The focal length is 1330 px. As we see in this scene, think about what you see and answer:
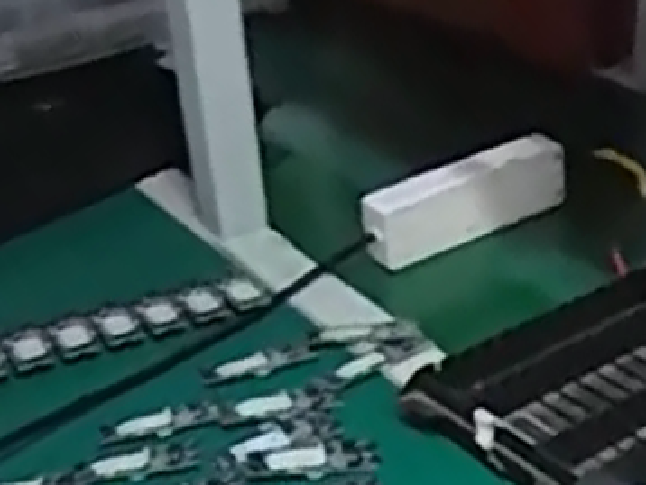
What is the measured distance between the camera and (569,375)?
0.807 meters

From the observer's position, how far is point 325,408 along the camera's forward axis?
2.635ft

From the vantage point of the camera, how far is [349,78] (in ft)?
5.395

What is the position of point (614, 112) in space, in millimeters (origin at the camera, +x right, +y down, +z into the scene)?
(300, -134, 1355)

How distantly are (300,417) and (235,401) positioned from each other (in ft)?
0.175

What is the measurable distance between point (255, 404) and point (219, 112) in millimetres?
264

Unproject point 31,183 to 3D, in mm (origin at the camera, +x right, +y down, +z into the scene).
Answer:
(-268, -54, 1257)

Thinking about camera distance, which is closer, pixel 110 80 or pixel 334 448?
pixel 334 448

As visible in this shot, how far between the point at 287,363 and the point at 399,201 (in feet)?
0.570

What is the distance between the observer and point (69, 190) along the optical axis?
4.201 feet

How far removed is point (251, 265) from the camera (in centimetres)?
100.7

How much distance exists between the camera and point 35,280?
0.950 metres

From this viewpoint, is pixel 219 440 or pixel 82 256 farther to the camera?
pixel 82 256

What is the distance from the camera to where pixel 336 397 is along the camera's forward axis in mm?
816

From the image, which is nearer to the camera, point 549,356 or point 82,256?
point 549,356

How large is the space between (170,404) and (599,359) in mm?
268

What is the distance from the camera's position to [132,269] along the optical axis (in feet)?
3.195

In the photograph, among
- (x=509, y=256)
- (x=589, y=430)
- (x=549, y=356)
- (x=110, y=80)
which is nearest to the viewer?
(x=589, y=430)

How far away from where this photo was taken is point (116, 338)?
0.912m

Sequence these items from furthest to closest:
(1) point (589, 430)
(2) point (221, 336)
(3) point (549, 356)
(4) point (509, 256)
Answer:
(4) point (509, 256) > (2) point (221, 336) > (3) point (549, 356) > (1) point (589, 430)

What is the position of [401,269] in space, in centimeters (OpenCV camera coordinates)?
(5.8, 2.0, 98.8)

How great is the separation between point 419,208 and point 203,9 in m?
0.209

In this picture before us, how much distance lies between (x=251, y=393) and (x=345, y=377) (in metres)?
0.060
